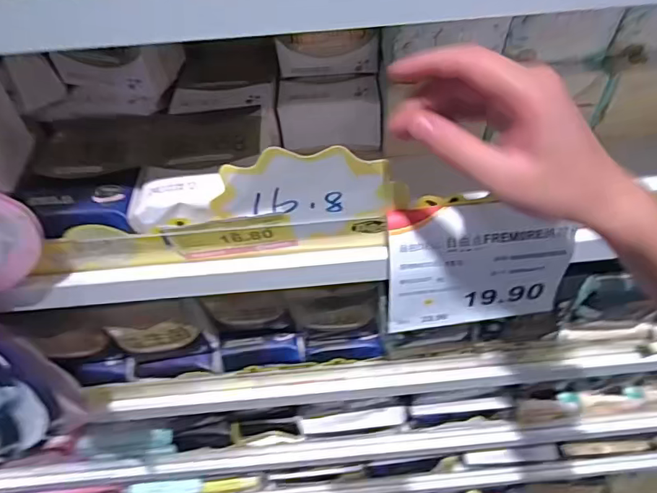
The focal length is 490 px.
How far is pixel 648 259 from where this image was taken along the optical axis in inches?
10.28

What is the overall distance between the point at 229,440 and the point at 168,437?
8.9 centimetres

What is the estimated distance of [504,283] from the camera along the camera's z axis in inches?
15.60

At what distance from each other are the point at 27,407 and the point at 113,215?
0.628ft

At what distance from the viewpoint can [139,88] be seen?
1.367 feet

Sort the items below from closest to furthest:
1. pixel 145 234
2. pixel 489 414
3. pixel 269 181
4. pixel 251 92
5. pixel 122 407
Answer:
pixel 269 181, pixel 145 234, pixel 251 92, pixel 122 407, pixel 489 414

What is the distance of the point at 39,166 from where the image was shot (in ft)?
1.23

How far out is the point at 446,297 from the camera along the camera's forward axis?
39.8cm

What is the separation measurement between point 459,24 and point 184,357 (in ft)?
1.42

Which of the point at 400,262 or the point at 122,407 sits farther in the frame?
the point at 122,407

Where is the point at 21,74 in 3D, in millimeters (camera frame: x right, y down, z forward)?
(-246, -139, 388)

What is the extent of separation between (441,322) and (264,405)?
14.24 inches

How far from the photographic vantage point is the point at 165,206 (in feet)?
1.15

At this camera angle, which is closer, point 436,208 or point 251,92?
point 436,208

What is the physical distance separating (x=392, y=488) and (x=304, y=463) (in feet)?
0.80

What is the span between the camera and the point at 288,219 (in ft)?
1.17

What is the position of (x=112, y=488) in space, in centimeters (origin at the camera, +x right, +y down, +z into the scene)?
(-39.9, 44.2, 98.3)

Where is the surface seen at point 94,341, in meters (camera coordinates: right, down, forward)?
(-0.234, 0.092, 0.514)

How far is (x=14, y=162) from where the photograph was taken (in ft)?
1.23

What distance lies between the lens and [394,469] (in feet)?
3.26

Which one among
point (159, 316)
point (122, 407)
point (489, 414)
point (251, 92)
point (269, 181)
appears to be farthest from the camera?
point (489, 414)

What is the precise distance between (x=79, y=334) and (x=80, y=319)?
1.02 inches

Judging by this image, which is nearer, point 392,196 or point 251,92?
point 392,196
